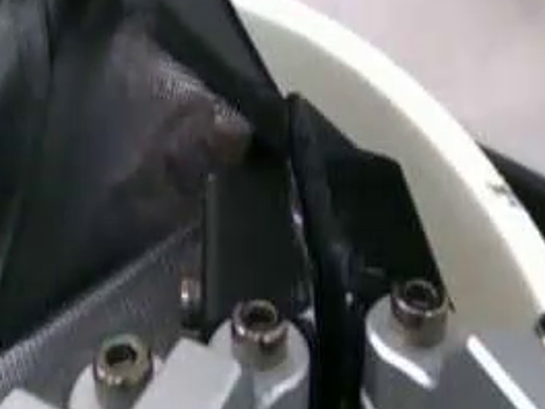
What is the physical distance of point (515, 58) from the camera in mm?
458

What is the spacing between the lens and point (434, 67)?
0.486 m

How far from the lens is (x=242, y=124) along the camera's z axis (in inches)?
5.08

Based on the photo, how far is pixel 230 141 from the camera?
0.128 meters

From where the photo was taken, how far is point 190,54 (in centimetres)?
13.1
